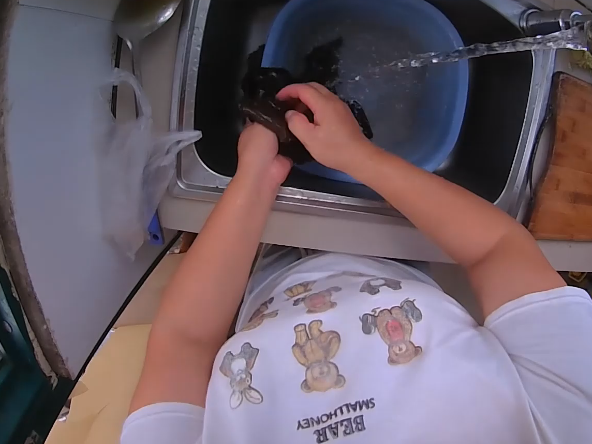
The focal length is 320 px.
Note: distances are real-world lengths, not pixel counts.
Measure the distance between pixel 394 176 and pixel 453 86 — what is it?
249mm

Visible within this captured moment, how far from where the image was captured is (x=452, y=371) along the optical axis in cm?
19.1

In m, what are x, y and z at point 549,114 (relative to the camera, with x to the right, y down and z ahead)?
(0.370, -0.158, 0.338)

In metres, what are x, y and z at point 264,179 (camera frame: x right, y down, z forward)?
(-0.036, -0.048, 0.360)

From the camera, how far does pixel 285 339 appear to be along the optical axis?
257 millimetres

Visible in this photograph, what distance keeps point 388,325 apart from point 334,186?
25.9 cm

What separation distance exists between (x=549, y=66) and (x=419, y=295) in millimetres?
401

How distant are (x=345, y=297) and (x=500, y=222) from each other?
0.191 meters

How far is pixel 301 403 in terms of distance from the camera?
0.206 metres

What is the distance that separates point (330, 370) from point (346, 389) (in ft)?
0.066

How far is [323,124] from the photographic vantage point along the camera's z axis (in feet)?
1.095

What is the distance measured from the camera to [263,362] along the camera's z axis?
9.43 inches

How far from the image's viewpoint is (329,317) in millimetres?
265

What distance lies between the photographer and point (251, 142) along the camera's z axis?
1.177 feet

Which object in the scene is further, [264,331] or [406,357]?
[264,331]

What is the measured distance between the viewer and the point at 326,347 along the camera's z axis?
241mm

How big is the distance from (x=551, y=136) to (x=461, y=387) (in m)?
0.412

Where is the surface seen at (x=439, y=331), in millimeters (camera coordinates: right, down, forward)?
(112, 89, 224)

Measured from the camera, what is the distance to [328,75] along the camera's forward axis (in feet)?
1.621
